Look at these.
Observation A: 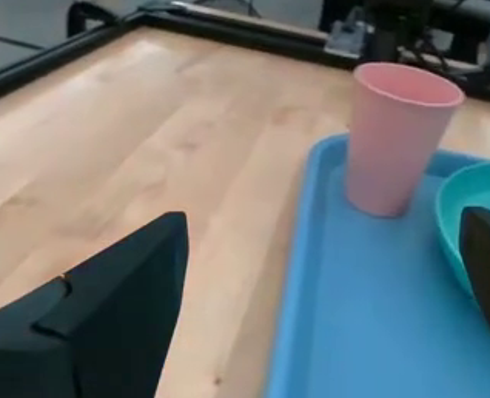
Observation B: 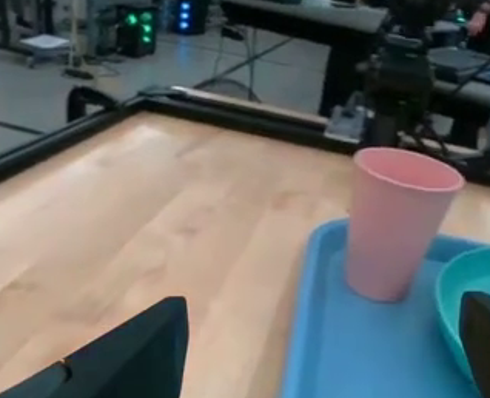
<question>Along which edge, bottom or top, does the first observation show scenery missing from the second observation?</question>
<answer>bottom</answer>
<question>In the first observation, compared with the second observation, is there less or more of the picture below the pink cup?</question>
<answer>more</answer>
